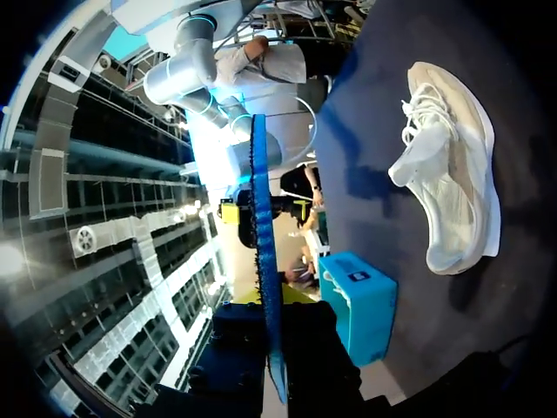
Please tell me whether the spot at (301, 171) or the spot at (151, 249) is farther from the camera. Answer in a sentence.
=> Of the spot at (301, 171) and the spot at (151, 249), the camera is farther from the spot at (151, 249).
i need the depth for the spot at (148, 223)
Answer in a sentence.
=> The camera is separated from the spot at (148, 223) by 407 cm.
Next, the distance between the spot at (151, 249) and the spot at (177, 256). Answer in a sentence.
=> A straight line from the spot at (151, 249) to the spot at (177, 256) would be 153 cm long.
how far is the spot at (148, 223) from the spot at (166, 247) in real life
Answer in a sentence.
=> The real-world distance between the spot at (166, 247) and the spot at (148, 223) is approximately 126 cm.
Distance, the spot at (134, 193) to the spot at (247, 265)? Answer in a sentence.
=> The distance separating the spot at (134, 193) and the spot at (247, 265) is roughly 426 cm.
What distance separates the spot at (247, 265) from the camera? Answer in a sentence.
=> The camera sees the spot at (247, 265) at a depth of 263 cm.
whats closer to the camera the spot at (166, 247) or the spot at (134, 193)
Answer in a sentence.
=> Checking the spot at (166, 247) against the spot at (134, 193), the one with less depth is the spot at (134, 193).
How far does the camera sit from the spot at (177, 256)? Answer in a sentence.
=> Measured from the camera, the spot at (177, 256) is 545 cm away.
